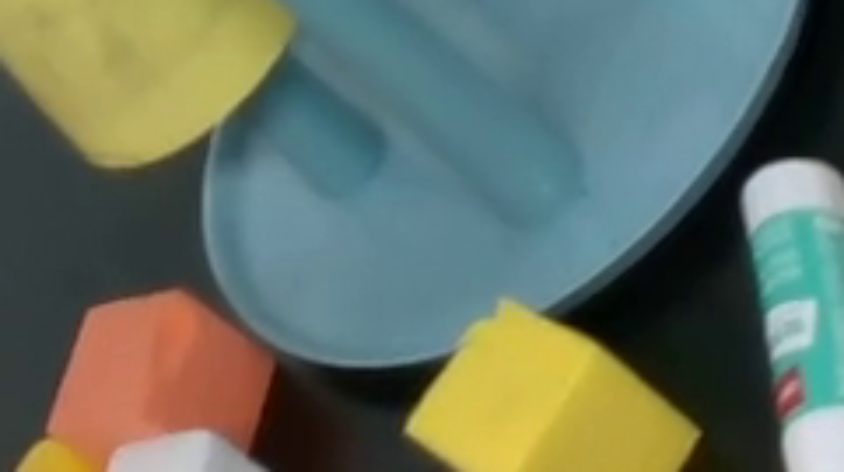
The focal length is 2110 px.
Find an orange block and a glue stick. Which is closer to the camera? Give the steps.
Orange block: at (155, 368), depth ~ 42.6 cm
Glue stick: at (842, 456), depth ~ 32.1 cm
Depths: 32.1 < 42.6
Answer: glue stick
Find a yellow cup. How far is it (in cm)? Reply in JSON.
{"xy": [124, 19], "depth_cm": 40.7}
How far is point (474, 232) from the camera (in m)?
0.421
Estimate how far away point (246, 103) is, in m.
0.446
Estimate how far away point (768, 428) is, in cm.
35.1
